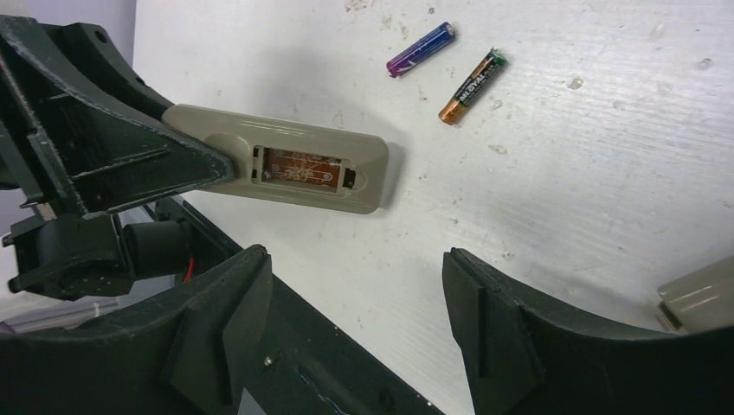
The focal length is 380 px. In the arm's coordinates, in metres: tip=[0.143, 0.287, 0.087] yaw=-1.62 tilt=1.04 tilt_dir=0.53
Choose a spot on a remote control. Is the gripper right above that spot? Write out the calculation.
Remote control: at (294, 169)
Going straight down, the gripper lands at: (461, 232)
Error right in the image ~ -0.080 m
Error up in the image ~ 0.036 m
Image right, in the arm's axes = (cos(yaw), sin(yaw)) = (cos(-1.62), sin(-1.62)) = (-0.049, -0.999)
Image up, in the arm's axes = (-sin(yaw), cos(yaw)) = (0.999, -0.049)
Move = error right * image right + error up * image up = -0.080 * (-0.049, -0.999) + 0.036 * (0.999, -0.049) = (0.040, 0.078) m
New position = tip + move = (0.143, 0.287) + (0.040, 0.078) = (0.183, 0.365) m
Distance to move = sqrt(0.040**2 + 0.078**2) = 0.088 m
Lined up (within 0.02 m)? 0.088 >= 0.02, so no
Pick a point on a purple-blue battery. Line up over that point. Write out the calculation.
Purple-blue battery: at (421, 49)
Going straight down, the gripper lands at: (461, 232)
Error right in the image ~ -0.021 m
Error up in the image ~ 0.103 m
Image right, in the arm's axes = (cos(yaw), sin(yaw)) = (cos(-1.62), sin(-1.62)) = (-0.049, -0.999)
Image up, in the arm's axes = (-sin(yaw), cos(yaw)) = (0.999, -0.049)
Move = error right * image right + error up * image up = -0.021 * (-0.049, -0.999) + 0.103 * (0.999, -0.049) = (0.104, 0.016) m
New position = tip + move = (0.143, 0.287) + (0.104, 0.016) = (0.247, 0.303) m
Distance to move = sqrt(0.104**2 + 0.016**2) = 0.105 m
Lined up before moving (within 0.02 m)? 0.105 >= 0.02, so no
